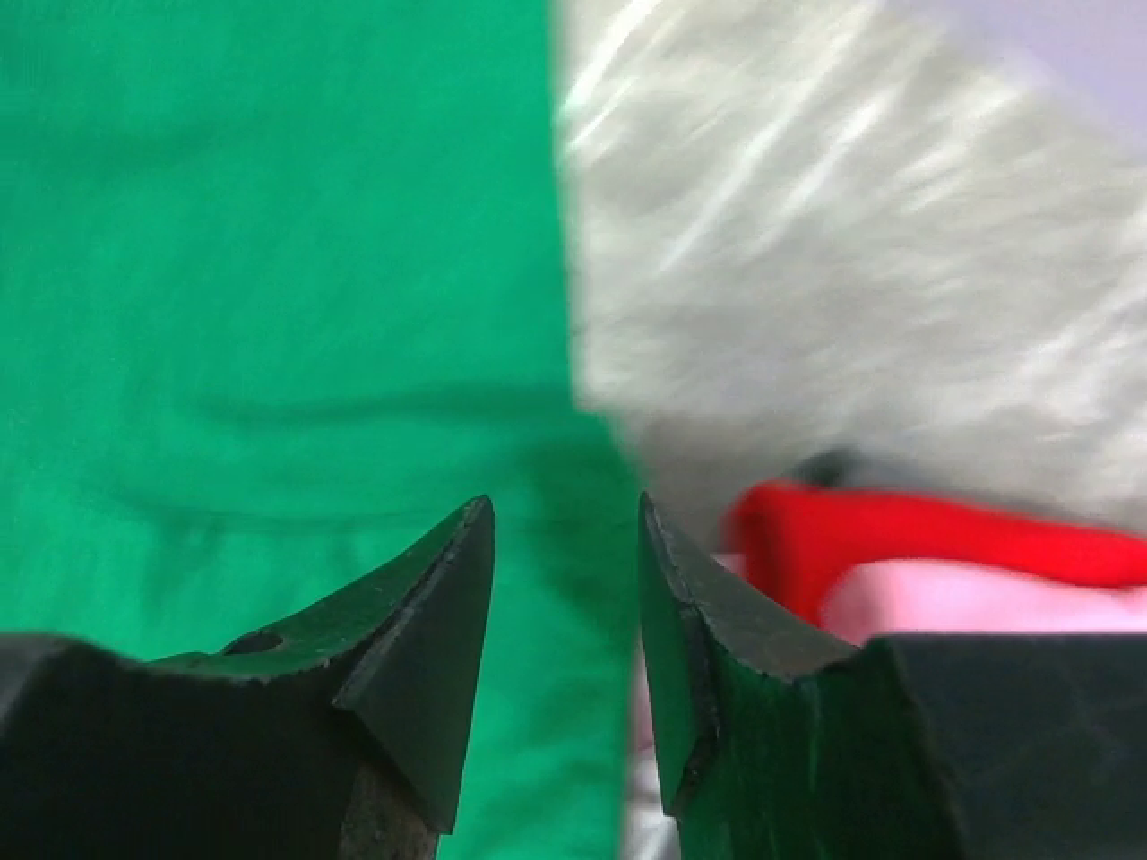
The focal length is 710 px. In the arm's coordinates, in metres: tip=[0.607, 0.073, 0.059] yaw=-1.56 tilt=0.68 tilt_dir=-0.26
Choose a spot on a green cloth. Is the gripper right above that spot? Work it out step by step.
Green cloth: at (284, 273)
Where the gripper would land: (536, 462)
Offset right in the picture ≈ -0.058 m
Offset up in the picture ≈ 0.050 m
Picture right, in the arm's axes = (cos(yaw), sin(yaw)) = (cos(-1.56), sin(-1.56)) = (0.011, -1.000)
Picture up, in the arm's axes = (-sin(yaw), cos(yaw)) = (1.000, 0.011)
Move = offset right × picture right + offset up × picture up = -0.058 × (0.011, -1.000) + 0.050 × (1.000, 0.011) = (0.049, 0.059) m
Goal = tip + move = (0.607, 0.073) + (0.049, 0.059) = (0.656, 0.132) m
Distance to move = √(0.049² + 0.059²) = 0.077 m
Lined up (within 0.02 m)? 0.077 ≥ 0.02, so no
